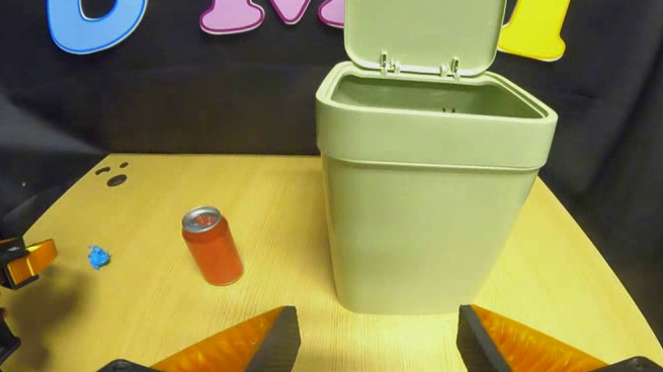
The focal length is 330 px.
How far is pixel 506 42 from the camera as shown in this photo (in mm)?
453

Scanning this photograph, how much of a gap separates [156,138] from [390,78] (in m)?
0.60

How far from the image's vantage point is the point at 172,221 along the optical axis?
53.9 centimetres

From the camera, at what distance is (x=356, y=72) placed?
34.9 centimetres

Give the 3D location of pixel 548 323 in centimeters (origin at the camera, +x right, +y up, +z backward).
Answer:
(26.6, -20.6, -31.2)

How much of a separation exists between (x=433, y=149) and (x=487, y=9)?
0.25m

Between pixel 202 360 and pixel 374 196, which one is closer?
pixel 202 360

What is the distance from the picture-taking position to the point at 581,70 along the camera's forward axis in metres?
0.46

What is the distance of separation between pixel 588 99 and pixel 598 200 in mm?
317

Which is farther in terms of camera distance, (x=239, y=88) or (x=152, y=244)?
(x=239, y=88)

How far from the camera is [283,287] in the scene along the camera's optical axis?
414 mm

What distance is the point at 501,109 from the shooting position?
0.31 metres

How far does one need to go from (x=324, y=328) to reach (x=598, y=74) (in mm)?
715

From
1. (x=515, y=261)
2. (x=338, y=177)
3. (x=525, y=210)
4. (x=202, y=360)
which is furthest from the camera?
(x=525, y=210)

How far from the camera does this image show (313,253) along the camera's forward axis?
1.540 feet

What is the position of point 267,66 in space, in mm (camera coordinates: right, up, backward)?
(-118, 236, -532)

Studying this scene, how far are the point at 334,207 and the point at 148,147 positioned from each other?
25.80 inches

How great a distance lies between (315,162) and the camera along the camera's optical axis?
2.292ft

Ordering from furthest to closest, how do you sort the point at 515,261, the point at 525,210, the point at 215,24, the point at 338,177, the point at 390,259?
the point at 525,210 → the point at 215,24 → the point at 515,261 → the point at 390,259 → the point at 338,177

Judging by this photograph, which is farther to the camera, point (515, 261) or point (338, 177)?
point (515, 261)

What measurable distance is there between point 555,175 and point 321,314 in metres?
0.66

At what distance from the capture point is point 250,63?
0.53 m

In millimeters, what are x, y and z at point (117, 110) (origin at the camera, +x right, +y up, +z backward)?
(-503, 187, -617)
